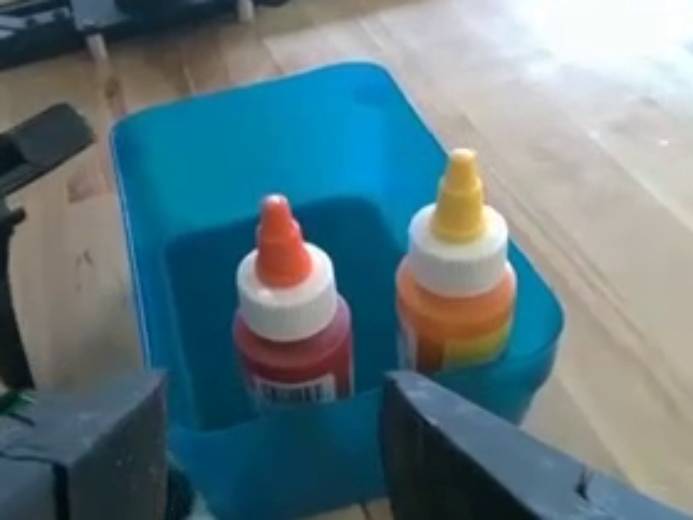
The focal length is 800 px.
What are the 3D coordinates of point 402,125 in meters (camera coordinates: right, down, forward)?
(0.022, -0.059, 0.360)

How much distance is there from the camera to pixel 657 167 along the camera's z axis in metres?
0.41

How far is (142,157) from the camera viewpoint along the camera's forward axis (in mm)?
360

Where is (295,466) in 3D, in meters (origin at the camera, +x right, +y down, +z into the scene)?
(-0.016, 0.063, 0.245)

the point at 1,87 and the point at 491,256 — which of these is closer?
the point at 491,256

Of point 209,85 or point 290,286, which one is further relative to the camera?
point 209,85

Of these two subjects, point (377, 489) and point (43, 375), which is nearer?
point (377, 489)

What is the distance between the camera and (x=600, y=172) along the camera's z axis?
41.1cm

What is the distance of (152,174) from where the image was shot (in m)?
0.37

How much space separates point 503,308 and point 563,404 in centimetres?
8.6

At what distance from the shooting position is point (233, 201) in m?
0.39

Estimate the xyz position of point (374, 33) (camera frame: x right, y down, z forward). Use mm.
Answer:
(16, -146, 531)

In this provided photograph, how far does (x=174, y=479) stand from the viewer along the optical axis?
25.4cm

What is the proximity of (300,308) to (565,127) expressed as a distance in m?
0.27

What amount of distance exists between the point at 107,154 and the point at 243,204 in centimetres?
10.9

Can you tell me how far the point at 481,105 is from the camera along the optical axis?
46.1 cm

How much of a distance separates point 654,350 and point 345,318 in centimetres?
14.9

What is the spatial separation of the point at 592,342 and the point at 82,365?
206 mm

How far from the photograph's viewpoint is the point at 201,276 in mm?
369

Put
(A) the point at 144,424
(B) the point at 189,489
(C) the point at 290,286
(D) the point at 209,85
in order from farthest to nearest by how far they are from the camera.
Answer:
(D) the point at 209,85 > (B) the point at 189,489 > (C) the point at 290,286 > (A) the point at 144,424

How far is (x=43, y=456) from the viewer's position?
0.07 metres

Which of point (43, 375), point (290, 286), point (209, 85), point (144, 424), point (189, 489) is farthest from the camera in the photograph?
point (209, 85)

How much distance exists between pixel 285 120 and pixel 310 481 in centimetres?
18.3
